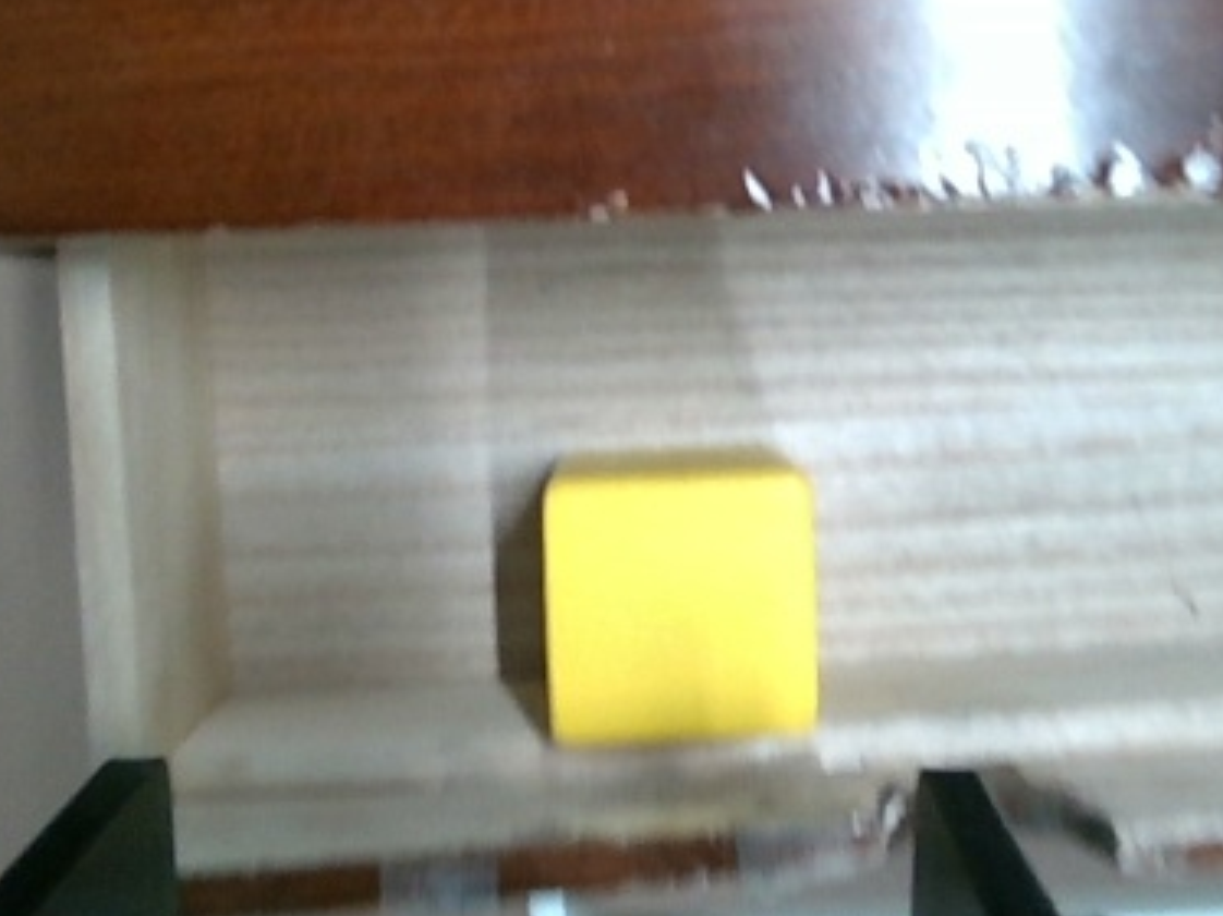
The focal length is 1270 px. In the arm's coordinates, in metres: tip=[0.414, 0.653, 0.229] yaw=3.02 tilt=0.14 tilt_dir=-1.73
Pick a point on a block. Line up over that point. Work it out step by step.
Block: pixel (685, 597)
Spot straight below the gripper: (575, 674)
Offset right in the picture ~ 0.020 m
Offset up in the picture ~ 0.015 m
Picture right, in the arm's axes = (cos(yaw), sin(yaw)) = (cos(3.02), sin(3.02)) = (-0.993, 0.121)
Picture up, in the arm's axes = (-sin(yaw), cos(yaw)) = (-0.121, -0.993)
Move = offset right * picture right + offset up * picture up = 0.020 * (-0.993, 0.121) + 0.015 * (-0.121, -0.993) = (-0.022, -0.012) m
Goal = tip + move = (0.414, 0.653) + (-0.022, -0.012) = (0.392, 0.641) m
Distance to move = sqrt((-0.022)**2 + (-0.012)**2) = 0.025 m
Lined up to begin with (within 0.02 m)? 0.025 >= 0.02, so no
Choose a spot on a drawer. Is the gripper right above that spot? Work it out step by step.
Drawer: pixel (1057, 433)
Spot straight below the gripper: (575, 674)
Offset right in the picture ~ 0.105 m
Offset up in the picture ~ 0.040 m
Picture right, in the arm's axes = (cos(yaw), sin(yaw)) = (cos(3.02), sin(3.02)) = (-0.993, 0.121)
Picture up, in the arm's axes = (-sin(yaw), cos(yaw)) = (-0.121, -0.993)
Move = offset right * picture right + offset up * picture up = 0.105 * (-0.993, 0.121) + 0.040 * (-0.121, -0.993) = (-0.109, -0.027) m
Goal = tip + move = (0.414, 0.653) + (-0.109, -0.027) = (0.305, 0.626) m
Distance to move = sqrt((-0.109)**2 + (-0.027)**2) = 0.112 m
Lined up (within 0.02 m)? 0.112 >= 0.02, so no
